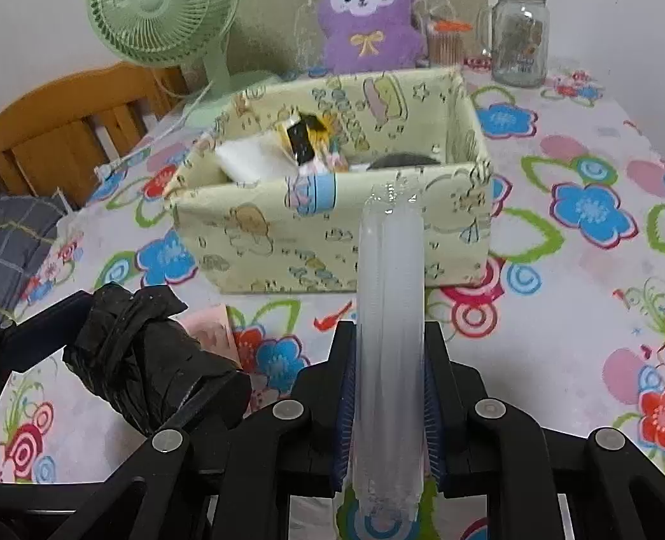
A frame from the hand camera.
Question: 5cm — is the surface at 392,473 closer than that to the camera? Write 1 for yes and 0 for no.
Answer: 0

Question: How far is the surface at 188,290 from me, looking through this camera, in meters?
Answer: 0.307m or so.

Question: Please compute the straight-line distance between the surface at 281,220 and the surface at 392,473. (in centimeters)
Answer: Roughly 14.9cm.

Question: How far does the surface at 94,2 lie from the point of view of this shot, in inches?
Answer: Its depth is about 13.8in.

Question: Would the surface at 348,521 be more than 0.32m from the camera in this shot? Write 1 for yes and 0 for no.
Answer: 0

